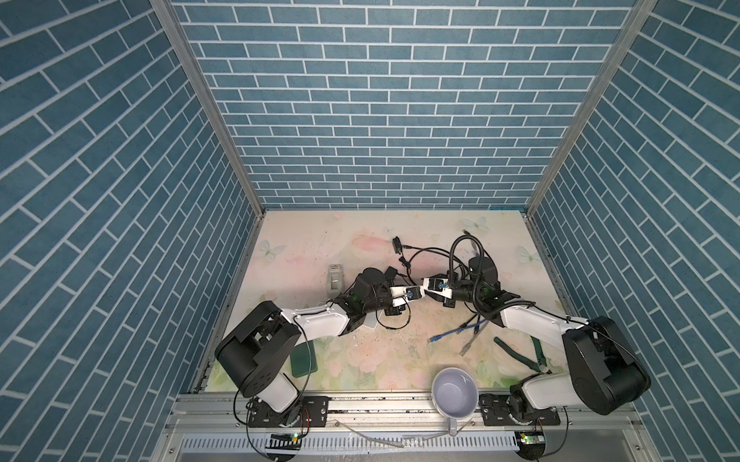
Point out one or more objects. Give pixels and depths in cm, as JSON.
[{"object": "lavender mug", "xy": [455, 391], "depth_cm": 78.1}]
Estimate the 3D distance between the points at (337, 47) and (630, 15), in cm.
77.9
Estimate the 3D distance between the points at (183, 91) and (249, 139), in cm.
23.3
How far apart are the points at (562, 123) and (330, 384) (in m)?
1.127
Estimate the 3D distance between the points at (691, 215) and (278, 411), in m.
0.996
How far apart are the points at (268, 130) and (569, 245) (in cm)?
114.7
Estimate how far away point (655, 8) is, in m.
0.708
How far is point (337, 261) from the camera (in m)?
1.077
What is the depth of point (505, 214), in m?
1.251
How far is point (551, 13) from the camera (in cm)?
73.8
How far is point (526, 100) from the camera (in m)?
0.913
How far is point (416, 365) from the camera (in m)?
0.834
